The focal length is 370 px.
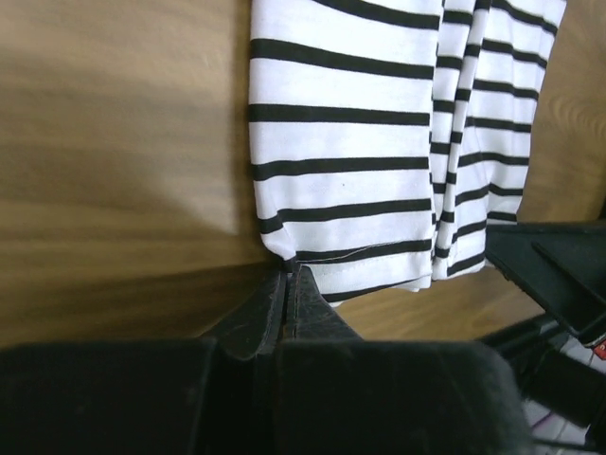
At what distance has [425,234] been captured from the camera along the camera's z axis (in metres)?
0.172

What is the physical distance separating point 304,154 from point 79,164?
0.230 ft

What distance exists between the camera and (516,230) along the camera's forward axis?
223mm

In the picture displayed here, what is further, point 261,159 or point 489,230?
point 489,230

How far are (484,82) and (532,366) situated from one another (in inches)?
13.08

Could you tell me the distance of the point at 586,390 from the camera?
0.351 m

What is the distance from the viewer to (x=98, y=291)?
0.362ft

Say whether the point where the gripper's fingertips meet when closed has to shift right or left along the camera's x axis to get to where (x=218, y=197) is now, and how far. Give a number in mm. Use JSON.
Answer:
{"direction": "left", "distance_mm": 24}

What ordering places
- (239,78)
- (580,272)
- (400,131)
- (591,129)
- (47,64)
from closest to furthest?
1. (47,64)
2. (239,78)
3. (400,131)
4. (580,272)
5. (591,129)

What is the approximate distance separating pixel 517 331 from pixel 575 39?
0.252 metres

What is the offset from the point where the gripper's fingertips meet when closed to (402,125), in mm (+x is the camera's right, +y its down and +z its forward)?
(46, -60, 2)

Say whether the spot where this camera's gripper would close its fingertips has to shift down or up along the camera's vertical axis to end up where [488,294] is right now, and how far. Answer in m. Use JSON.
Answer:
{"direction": "down", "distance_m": 0.032}

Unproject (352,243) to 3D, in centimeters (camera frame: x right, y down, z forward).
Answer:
(2.0, 0.4, 15.5)

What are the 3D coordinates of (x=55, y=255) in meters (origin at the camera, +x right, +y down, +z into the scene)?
(-0.069, 0.006, 0.101)

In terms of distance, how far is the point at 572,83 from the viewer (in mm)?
270

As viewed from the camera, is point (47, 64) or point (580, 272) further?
point (580, 272)

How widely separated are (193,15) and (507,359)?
38.3 cm

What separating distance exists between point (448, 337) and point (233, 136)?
22.3cm

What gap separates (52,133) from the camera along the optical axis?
9.2cm

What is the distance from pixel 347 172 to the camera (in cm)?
14.5

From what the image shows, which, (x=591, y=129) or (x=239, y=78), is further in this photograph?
(x=591, y=129)

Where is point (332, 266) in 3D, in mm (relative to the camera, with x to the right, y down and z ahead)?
(11, 14, 154)

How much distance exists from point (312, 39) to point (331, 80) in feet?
0.049

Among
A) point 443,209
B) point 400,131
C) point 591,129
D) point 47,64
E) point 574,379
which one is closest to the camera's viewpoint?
point 47,64

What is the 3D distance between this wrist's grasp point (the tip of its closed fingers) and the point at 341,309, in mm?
47

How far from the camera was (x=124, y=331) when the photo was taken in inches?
4.68

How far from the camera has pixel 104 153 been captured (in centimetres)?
10.1
